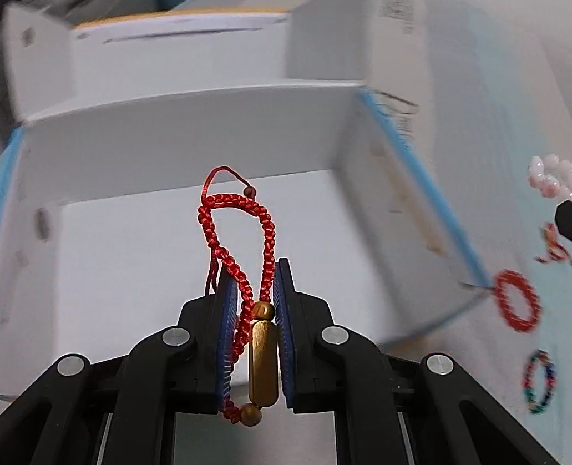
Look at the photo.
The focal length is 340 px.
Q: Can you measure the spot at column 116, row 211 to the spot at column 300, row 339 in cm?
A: 31.4 cm
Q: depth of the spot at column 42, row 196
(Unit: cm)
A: 27.3 cm
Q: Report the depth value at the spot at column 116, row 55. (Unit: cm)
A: 40.9 cm
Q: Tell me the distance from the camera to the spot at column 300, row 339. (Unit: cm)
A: 8.2 cm
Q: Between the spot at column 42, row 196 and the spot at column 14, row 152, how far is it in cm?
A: 7.0 cm
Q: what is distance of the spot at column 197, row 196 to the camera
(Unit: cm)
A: 35.8 cm
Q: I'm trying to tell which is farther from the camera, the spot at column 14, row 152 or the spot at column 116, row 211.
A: the spot at column 116, row 211
